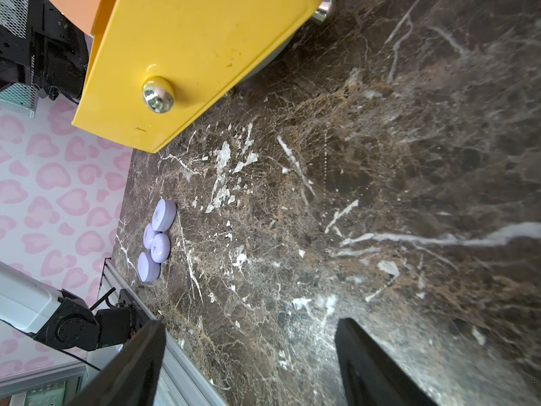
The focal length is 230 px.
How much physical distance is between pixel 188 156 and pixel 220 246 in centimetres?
18.7

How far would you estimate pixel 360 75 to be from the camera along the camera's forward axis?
0.213 metres

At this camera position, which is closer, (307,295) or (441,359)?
(441,359)

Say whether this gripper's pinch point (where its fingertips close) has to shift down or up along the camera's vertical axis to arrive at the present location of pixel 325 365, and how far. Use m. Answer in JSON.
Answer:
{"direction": "down", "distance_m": 0.073}

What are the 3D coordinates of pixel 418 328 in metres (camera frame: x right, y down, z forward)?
(0.095, 0.076, 0.159)

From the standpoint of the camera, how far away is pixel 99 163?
0.625m

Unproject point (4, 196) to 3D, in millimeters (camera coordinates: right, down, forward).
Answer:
(-647, -15, 485)

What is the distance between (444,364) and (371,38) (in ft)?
0.773

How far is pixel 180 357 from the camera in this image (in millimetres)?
321

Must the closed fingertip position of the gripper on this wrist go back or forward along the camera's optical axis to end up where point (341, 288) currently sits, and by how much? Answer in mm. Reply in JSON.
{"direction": "forward", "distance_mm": 99}

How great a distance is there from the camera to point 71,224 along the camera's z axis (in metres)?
0.587

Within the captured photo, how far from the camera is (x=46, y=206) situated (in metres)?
0.545

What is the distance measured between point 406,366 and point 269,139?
226 mm

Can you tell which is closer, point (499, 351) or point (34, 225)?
point (499, 351)

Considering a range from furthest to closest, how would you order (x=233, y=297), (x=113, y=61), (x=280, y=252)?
(x=233, y=297) → (x=280, y=252) → (x=113, y=61)

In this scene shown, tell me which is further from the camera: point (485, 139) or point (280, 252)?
point (280, 252)

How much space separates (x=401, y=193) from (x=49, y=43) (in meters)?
0.513

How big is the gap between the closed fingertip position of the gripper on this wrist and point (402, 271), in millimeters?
126

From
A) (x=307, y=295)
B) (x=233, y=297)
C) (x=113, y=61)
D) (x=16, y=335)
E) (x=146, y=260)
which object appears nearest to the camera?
(x=113, y=61)

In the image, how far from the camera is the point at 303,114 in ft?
0.812

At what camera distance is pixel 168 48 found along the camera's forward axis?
131 millimetres

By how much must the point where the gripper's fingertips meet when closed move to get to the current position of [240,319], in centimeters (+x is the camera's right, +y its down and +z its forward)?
(-2.5, 7.4, 16.4)

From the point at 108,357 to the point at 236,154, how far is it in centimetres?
53.0

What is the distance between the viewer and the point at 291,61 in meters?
0.272

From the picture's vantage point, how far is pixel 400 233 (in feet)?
0.571

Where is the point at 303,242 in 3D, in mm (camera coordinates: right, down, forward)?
(30, 35, 223)

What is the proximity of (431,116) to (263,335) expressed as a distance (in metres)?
0.228
